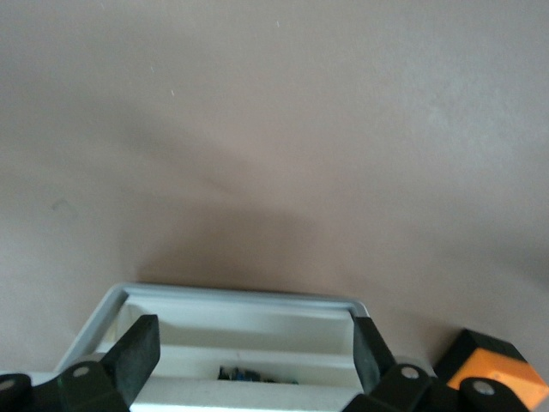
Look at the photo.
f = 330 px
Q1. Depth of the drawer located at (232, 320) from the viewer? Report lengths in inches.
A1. 14.7

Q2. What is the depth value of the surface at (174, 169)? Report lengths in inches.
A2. 12.9

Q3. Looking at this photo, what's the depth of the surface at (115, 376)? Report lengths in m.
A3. 0.112

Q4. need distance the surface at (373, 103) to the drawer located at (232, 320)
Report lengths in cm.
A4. 27.0

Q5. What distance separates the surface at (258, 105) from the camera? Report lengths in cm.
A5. 30.2

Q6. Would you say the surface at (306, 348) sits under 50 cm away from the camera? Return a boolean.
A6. True

